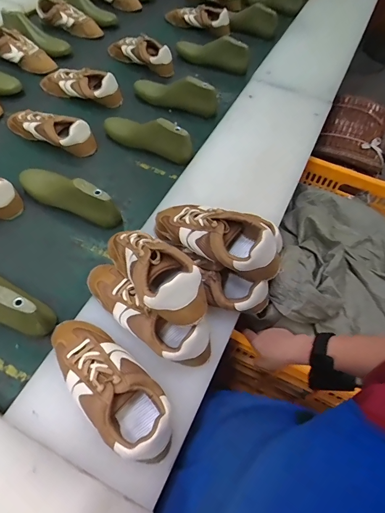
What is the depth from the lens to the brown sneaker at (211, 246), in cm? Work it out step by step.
Edge pixels: (157, 214), (278, 272)
Physical size across the view: about 22.2 cm
Apparent size = sqrt((278 - 157)^2 + (272 - 214)^2) = 134 px
Focal length: about 330 px
Distance from the camera = focal length * physical size / apparent size = 330 * 22.2 / 134 = 54.7 cm
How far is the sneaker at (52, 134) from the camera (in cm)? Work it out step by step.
Edge pixels: (8, 117), (97, 148)
Physical size across the view: about 23.2 cm
Apparent size = sqrt((97 - 8)^2 + (148 - 117)^2) = 94 px
Distance from the camera = focal length * physical size / apparent size = 330 * 23.2 / 94 = 81.4 cm
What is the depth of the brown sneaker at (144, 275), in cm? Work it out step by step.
Edge pixels: (125, 231), (195, 324)
Physical size across the view: about 17.6 cm
Apparent size = sqrt((195 - 125)^2 + (324 - 231)^2) = 116 px
Distance from the camera = focal length * physical size / apparent size = 330 * 17.6 / 116 = 50.1 cm
